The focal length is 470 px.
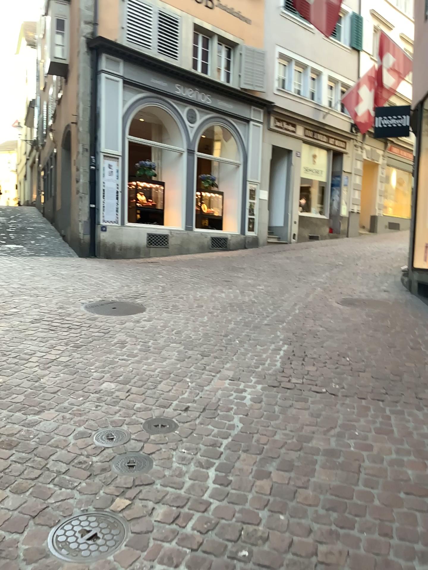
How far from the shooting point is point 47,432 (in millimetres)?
2559

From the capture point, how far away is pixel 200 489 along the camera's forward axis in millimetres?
2117

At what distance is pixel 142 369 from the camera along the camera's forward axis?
3.56 meters

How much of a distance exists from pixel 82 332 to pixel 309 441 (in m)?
2.52

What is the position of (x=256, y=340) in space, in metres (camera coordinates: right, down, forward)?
(0.41, 0.58, 4.46)

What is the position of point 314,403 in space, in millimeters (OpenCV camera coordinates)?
(647, 795, 3033)

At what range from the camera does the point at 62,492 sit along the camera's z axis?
208 cm

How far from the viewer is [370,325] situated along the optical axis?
4957 mm

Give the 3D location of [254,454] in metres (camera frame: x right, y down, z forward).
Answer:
(0.21, 0.90, 2.42)

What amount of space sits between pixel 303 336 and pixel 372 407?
166 cm

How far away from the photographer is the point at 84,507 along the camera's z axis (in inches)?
78.3

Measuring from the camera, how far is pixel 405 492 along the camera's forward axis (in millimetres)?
2098

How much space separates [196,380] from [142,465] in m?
1.14

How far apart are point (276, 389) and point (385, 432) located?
0.83m

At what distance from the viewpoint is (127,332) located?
14.7ft

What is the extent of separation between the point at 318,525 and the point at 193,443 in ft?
2.74

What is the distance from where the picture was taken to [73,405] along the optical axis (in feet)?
9.49
